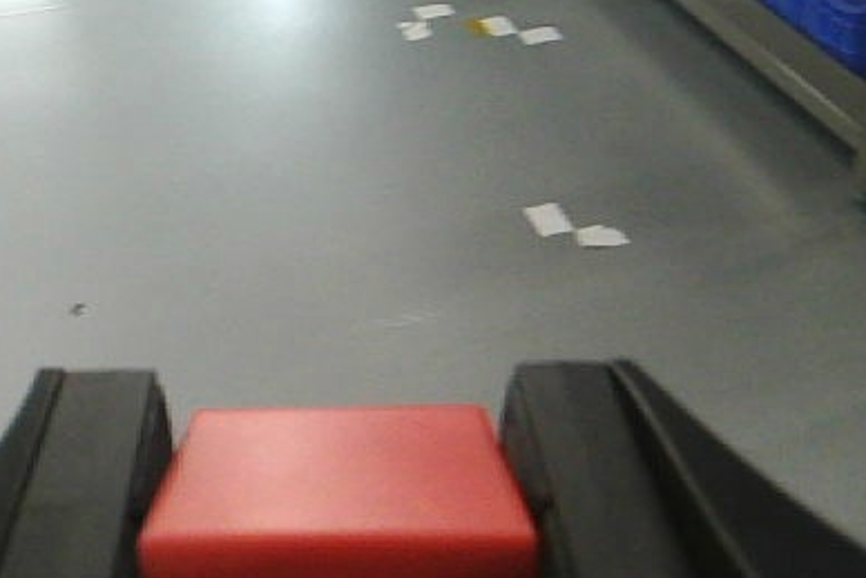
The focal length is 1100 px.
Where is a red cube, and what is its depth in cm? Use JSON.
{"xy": [333, 550], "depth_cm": 9.5}
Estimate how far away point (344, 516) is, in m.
0.098
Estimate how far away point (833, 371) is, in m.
1.377
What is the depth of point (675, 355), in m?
1.409
